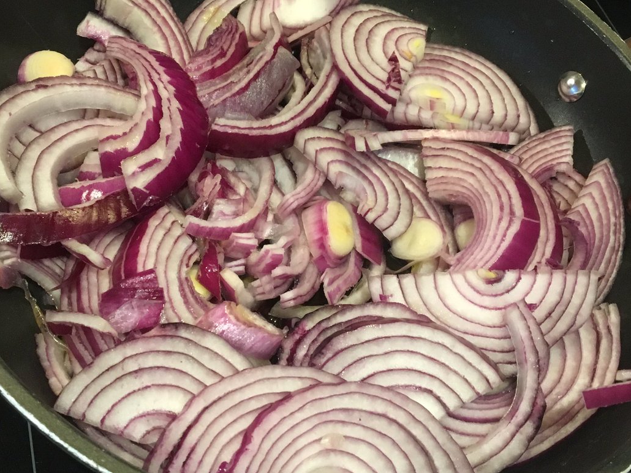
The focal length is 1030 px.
[INFO] the onion slice with purple skin located at (346, 457) depth value (inches): 12.5
